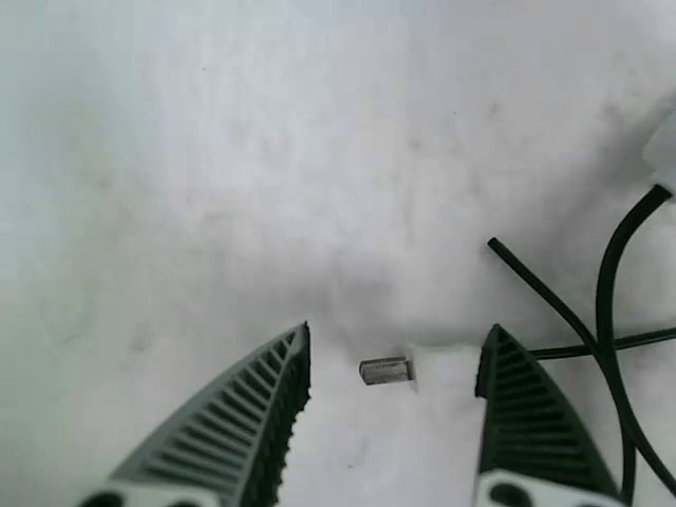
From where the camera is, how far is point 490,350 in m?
0.11

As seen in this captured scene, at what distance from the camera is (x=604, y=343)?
0.15 m

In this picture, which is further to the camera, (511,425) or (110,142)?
(110,142)

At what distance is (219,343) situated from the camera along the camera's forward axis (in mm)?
166

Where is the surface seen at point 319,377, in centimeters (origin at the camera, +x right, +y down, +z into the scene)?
(-0.7, 4.2, 16.2)

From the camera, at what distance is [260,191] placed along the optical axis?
0.556ft

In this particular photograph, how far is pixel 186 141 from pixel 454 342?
118 mm

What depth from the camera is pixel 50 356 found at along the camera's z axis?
17.2 centimetres

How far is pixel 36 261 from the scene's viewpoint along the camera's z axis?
0.576 ft

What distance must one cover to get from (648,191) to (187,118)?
160mm

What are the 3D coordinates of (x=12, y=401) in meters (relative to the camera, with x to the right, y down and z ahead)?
(-0.118, 0.053, 0.172)

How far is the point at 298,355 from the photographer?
4.46 inches

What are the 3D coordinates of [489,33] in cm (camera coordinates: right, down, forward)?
(5.2, -7.7, 16.7)

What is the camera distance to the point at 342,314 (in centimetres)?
16.3

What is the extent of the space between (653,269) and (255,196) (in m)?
0.14

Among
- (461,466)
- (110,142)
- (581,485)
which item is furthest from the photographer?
(110,142)

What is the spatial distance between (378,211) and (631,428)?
0.343ft

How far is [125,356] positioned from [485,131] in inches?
5.83

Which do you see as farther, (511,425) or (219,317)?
(219,317)

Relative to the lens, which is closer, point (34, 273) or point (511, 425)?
point (511, 425)

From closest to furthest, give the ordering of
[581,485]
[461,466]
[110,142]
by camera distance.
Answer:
[581,485] → [461,466] → [110,142]

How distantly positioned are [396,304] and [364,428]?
0.04 m

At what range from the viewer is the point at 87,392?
0.556 feet
